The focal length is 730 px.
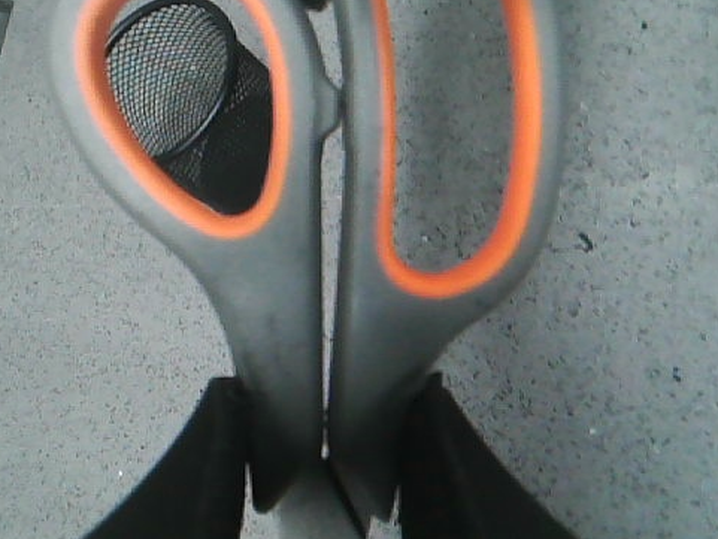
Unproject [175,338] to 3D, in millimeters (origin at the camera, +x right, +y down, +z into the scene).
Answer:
(-104, 39, 415)

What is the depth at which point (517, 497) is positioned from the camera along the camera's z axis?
0.277 ft

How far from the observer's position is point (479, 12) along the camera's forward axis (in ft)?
1.284

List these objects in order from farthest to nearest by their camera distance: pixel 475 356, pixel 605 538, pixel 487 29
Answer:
1. pixel 487 29
2. pixel 475 356
3. pixel 605 538

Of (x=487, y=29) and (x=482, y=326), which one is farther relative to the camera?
(x=487, y=29)

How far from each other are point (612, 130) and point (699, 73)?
4.3 centimetres

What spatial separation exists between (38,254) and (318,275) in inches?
16.42

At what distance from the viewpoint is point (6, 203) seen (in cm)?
49.9

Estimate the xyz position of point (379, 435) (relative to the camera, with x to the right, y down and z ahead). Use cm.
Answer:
(0.3, 2.5, 11.2)

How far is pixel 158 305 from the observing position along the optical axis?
1.393 feet

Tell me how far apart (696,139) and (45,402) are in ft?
1.240

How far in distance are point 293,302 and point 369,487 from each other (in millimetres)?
33

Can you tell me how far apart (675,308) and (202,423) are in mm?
267

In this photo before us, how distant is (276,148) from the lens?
10.2cm

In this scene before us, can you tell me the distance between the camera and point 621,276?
328 mm

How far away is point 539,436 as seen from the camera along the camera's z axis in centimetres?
32.6

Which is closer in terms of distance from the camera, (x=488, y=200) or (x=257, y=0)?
(x=257, y=0)

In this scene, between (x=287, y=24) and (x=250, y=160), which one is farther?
(x=250, y=160)

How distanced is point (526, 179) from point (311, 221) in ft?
0.104

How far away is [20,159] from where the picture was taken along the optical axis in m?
0.506

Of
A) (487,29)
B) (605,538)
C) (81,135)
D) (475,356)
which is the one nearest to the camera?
(81,135)

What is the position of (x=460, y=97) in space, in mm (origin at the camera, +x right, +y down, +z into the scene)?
(53, -90, 384)

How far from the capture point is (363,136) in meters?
0.102
